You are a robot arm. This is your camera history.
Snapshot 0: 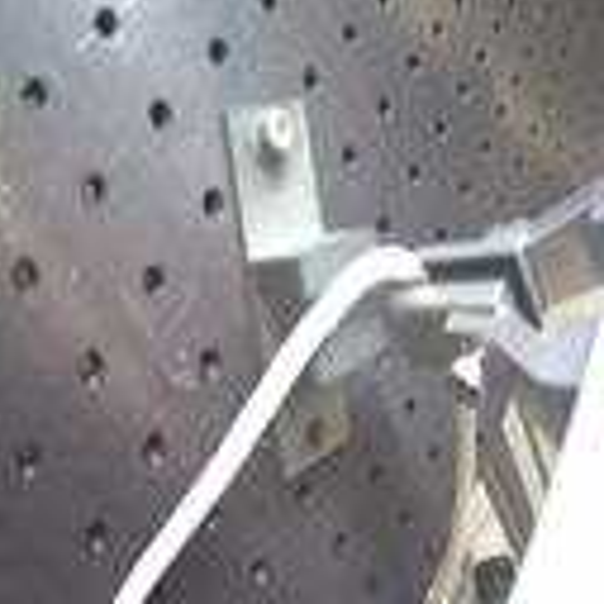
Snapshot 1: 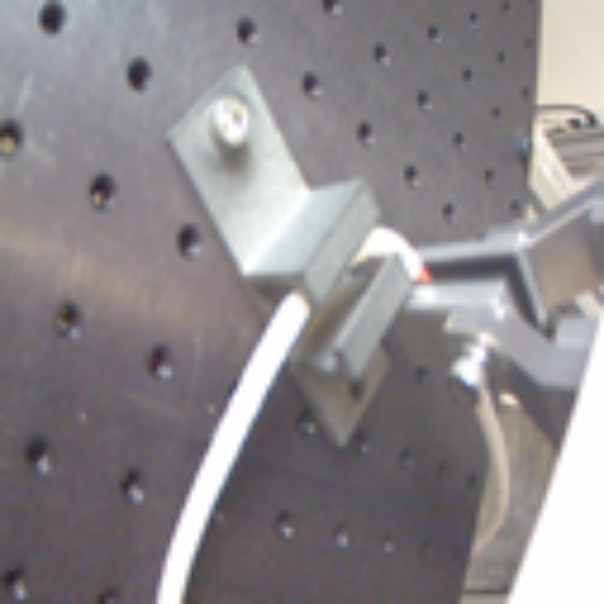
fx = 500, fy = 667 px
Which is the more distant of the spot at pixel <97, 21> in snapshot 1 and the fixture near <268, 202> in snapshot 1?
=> fixture near <268, 202> in snapshot 1
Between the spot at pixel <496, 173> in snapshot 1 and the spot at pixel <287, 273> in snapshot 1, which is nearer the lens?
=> spot at pixel <287, 273> in snapshot 1
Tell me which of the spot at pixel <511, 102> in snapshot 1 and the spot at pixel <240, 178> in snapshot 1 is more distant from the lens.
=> spot at pixel <511, 102> in snapshot 1
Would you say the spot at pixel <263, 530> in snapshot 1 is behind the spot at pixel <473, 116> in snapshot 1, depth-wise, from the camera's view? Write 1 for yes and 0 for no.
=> 0
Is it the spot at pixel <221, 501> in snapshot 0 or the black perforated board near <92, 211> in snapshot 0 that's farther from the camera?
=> spot at pixel <221, 501> in snapshot 0
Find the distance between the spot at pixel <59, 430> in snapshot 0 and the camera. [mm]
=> 115
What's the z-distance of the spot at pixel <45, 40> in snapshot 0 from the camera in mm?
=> 110
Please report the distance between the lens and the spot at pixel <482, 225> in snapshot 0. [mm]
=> 221
